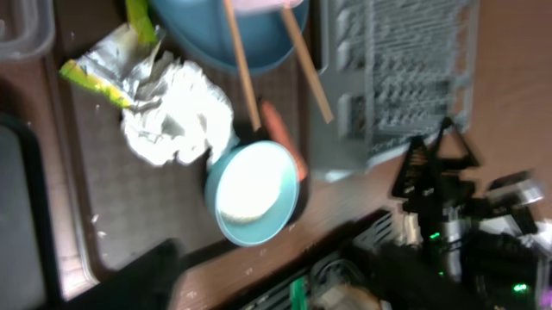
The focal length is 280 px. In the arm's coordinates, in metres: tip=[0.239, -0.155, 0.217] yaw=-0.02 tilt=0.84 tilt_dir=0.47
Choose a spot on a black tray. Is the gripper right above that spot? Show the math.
Black tray: pixel (141, 207)
Where the gripper would land: (106, 173)
Gap right in the image ≈ 0.029 m
Gap up in the image ≈ -0.037 m
Image right, in the arm's axes = (cos(yaw), sin(yaw)) = (cos(-0.02), sin(-0.02)) = (1.000, -0.020)
Image up, in the arm's axes = (-sin(yaw), cos(yaw)) = (0.020, 1.000)
Move = gap right * image right + gap up * image up = 0.029 * (1.000, -0.020) + (-0.037) * (0.020, 1.000) = (0.028, -0.038) m
New position = tip + move = (0.239, -0.155) + (0.028, -0.038) = (0.267, -0.193) m
Distance to move = sqrt(0.028^2 + (-0.038)^2) = 0.047 m
Lined up (within 0.02 m)? 0.047 >= 0.02, so no
